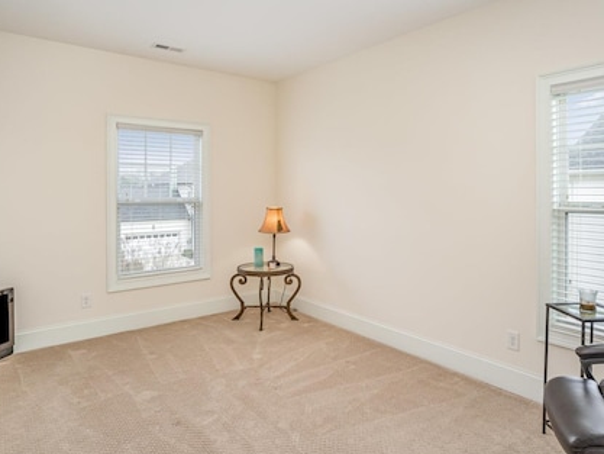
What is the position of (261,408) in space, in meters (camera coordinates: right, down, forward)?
(-0.24, 1.12, 2.81)

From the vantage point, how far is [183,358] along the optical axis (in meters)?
3.66

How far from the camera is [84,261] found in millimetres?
4177

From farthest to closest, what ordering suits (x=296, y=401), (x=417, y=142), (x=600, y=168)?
(x=417, y=142), (x=296, y=401), (x=600, y=168)

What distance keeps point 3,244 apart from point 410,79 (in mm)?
3628

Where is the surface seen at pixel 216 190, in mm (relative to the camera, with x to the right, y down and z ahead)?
(-924, -409, 4870)

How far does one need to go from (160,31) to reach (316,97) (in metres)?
1.68

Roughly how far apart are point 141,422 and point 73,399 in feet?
2.08

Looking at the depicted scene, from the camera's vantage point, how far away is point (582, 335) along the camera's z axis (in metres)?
2.34

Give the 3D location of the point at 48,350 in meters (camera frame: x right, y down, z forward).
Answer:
(-2.12, 1.03, 3.93)

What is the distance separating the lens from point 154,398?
300cm

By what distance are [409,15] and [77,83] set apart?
2958 millimetres

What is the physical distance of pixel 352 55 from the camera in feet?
13.4

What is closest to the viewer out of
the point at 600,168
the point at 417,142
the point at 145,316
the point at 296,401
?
the point at 600,168

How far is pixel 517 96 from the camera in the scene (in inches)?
108

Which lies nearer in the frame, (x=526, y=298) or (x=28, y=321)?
(x=526, y=298)

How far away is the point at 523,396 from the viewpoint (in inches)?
110

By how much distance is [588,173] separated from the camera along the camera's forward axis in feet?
8.15

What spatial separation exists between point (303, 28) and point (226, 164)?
75.9 inches

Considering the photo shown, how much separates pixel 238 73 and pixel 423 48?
2.22m

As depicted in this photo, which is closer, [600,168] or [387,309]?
[600,168]

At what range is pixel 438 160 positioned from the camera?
10.9 ft

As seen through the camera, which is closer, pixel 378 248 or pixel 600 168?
pixel 600 168
